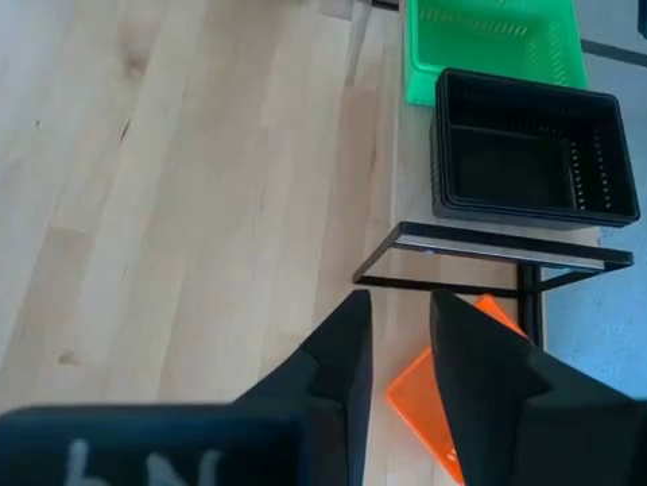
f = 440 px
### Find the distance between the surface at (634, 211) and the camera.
32.7 cm.

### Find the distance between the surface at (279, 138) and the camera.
53.5 cm.

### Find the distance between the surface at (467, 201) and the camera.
31.3 cm.

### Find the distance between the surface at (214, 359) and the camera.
45.1 cm.

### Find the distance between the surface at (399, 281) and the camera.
50.2 cm.

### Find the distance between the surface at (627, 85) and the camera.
172.4 cm.

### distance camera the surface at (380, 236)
51.6 cm.

